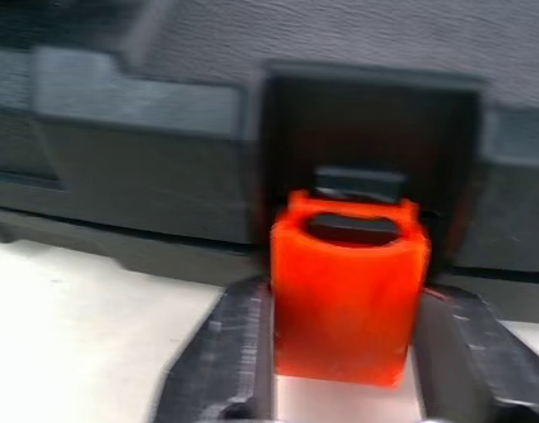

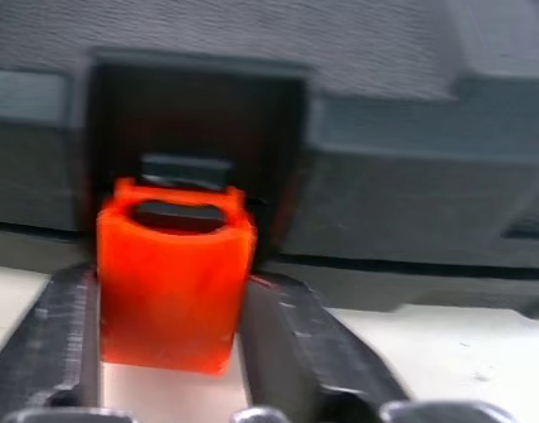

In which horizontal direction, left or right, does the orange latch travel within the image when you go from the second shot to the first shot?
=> right
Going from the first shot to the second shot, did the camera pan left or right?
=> right
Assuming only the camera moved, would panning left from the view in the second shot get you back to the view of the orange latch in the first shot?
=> yes
